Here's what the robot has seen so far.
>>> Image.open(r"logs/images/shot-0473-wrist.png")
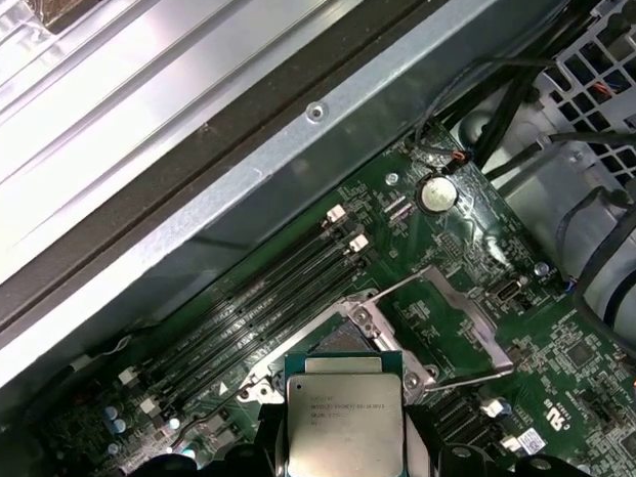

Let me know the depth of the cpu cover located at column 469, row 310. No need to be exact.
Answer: 23 centimeters
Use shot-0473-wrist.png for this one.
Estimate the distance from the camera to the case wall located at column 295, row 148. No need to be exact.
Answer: 9 centimeters
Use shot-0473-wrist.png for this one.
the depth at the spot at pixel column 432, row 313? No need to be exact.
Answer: 24 centimeters
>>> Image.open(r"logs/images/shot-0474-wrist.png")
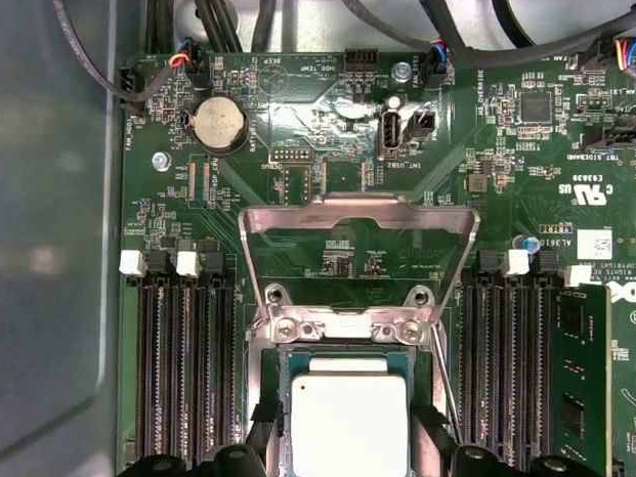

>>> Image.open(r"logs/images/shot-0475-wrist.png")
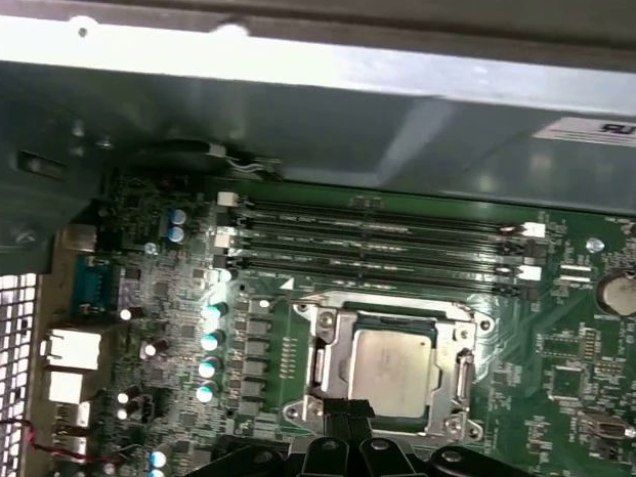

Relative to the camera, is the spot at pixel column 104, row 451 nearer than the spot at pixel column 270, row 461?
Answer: no
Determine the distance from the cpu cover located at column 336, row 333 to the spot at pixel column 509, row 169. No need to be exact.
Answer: 11 centimeters
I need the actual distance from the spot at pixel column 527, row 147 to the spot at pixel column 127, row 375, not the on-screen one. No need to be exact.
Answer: 21 centimeters
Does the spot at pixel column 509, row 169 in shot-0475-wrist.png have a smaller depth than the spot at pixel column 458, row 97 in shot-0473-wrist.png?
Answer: yes
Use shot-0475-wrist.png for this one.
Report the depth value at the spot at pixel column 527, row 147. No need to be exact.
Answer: 12 centimeters
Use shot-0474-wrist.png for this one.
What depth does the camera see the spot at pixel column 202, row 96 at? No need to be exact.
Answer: 16 centimeters
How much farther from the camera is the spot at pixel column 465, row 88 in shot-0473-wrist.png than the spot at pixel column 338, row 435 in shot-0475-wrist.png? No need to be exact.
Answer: 13 centimeters
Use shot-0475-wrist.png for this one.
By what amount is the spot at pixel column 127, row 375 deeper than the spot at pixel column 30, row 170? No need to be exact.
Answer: 8 centimeters
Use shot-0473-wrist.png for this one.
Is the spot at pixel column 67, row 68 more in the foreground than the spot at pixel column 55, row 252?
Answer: no
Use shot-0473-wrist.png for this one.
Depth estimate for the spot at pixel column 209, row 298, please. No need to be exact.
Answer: 24 centimeters
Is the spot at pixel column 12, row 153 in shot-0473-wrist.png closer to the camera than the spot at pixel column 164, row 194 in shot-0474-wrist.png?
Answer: no
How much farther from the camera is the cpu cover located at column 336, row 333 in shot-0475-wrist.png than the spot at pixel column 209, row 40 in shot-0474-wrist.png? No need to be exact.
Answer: 3 centimeters
